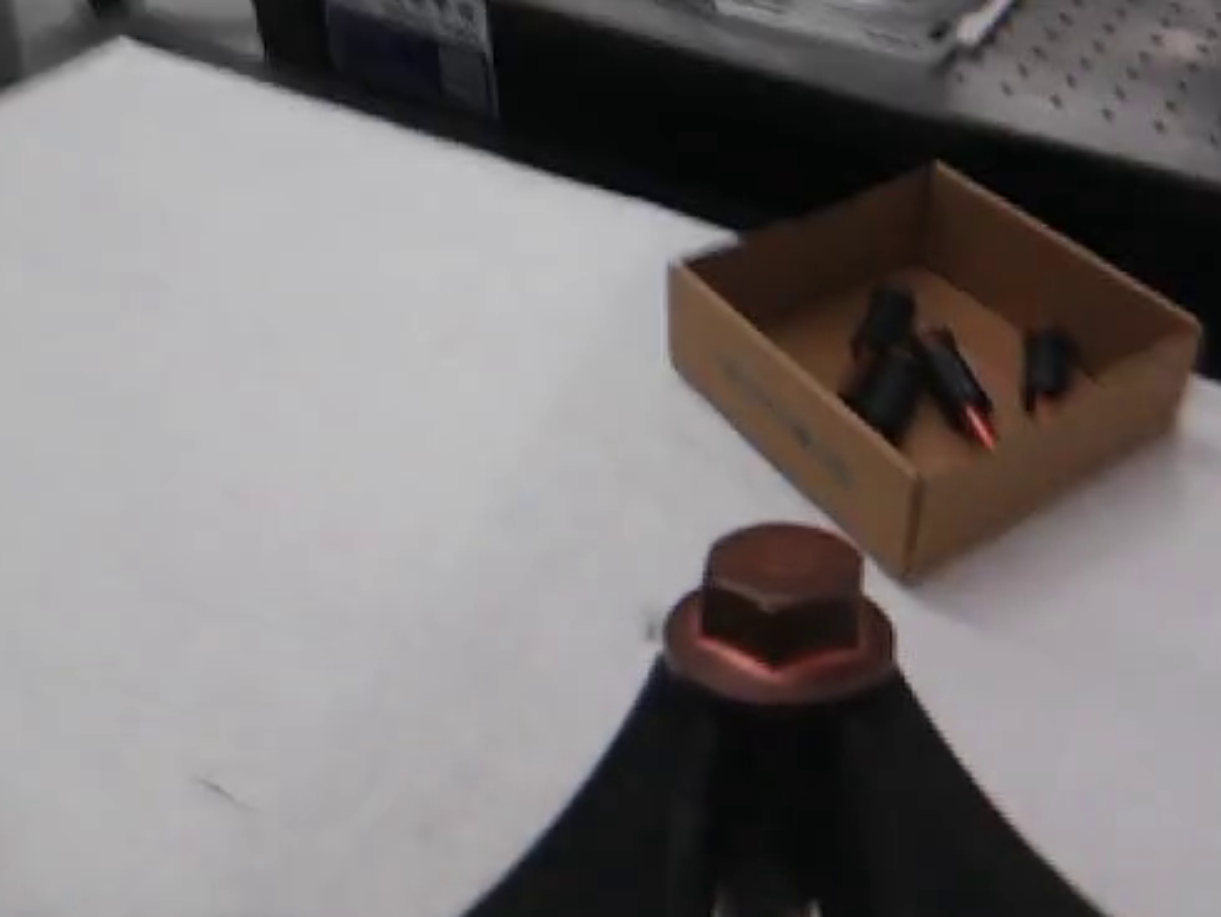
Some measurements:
Which way should the box at column 983, row 282 slide to get farther from the centre of the photo, right or left? -> right
If your backpack had only a little room left, which would be easier to squeeze in: the box at column 983, row 282 or the bolt at column 783, row 584? -> the bolt
If a list named the box at column 983, row 282 as the compact one and the bolt at column 783, row 584 as the bulky one, would the list contain an error? -> yes
